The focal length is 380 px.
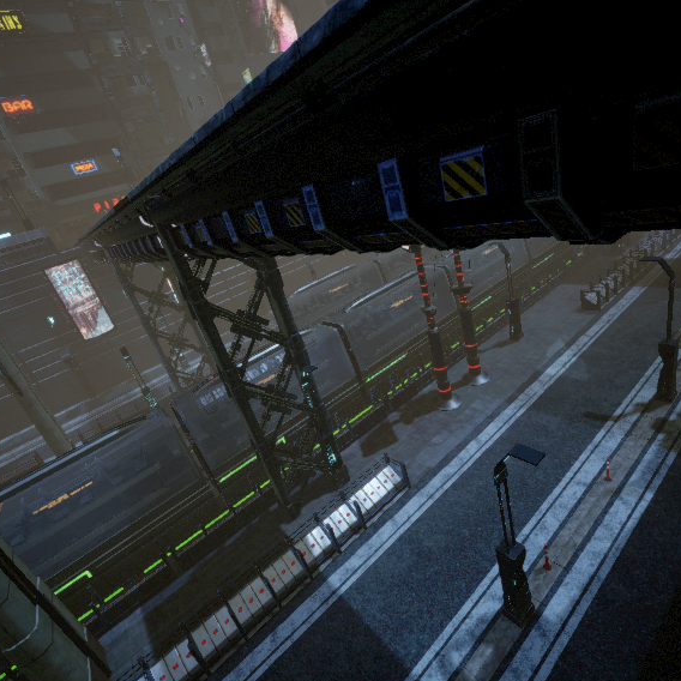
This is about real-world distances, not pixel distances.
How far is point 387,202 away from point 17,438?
37591mm

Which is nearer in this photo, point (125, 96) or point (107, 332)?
point (107, 332)

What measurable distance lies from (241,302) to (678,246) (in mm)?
36924

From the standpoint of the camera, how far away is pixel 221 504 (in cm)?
1705

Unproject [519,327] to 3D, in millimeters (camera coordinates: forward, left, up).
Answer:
(22076, -10170, 715)

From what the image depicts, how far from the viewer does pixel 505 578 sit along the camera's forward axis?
9.18m

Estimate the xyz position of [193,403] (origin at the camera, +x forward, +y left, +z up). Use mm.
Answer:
(24826, 9626, -4114)

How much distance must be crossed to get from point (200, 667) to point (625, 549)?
39.9 feet

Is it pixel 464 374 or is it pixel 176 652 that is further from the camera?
pixel 464 374

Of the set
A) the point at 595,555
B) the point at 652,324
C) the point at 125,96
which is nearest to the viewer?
the point at 595,555

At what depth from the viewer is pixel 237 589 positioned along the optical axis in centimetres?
1260

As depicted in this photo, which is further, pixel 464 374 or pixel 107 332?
pixel 107 332

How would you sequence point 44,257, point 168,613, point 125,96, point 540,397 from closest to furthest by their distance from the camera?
point 168,613, point 540,397, point 44,257, point 125,96

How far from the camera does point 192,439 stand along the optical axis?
1533 cm

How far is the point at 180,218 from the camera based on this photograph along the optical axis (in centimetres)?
912

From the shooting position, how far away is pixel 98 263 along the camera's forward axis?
2928cm

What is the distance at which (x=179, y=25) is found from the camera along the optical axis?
4399 centimetres

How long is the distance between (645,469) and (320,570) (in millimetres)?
11064

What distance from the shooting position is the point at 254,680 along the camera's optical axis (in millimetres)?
10045

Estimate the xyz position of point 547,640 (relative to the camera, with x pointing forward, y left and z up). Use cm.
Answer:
(922, -493, -718)

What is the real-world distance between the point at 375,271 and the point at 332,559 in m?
20.4

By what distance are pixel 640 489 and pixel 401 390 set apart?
32.5 ft

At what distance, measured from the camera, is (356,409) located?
1985 centimetres
